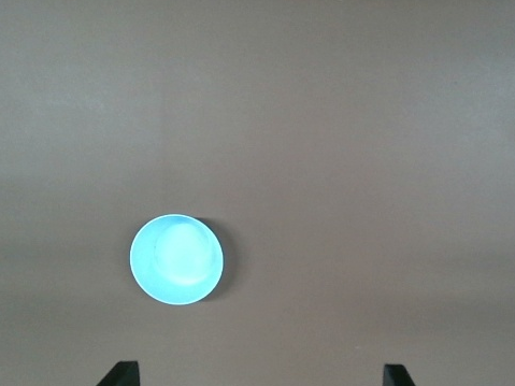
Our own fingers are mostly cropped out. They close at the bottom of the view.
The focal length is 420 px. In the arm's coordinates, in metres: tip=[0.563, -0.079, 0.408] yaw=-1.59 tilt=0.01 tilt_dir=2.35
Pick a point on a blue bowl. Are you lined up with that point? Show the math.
Blue bowl: at (176, 255)
Spot straight below the gripper: (285, 228)
Error right in the image ≈ -0.150 m
Error up in the image ≈ -0.037 m
Image right, in the arm's axes = (cos(yaw), sin(yaw)) = (cos(-1.59), sin(-1.59)) = (-0.019, -1.000)
Image up, in the arm's axes = (-sin(yaw), cos(yaw)) = (1.000, -0.019)
Move = error right × image right + error up × image up = -0.150 × (-0.019, -1.000) + (-0.037) × (1.000, -0.019) = (-0.034, 0.151) m
New position = tip + move = (0.563, -0.079) + (-0.034, 0.151) = (0.529, 0.072) m
Length of the move = √((-0.034)² + 0.151²) = 0.155 m
Lined up (within 0.02 m)? 0.155 ≥ 0.02, so no
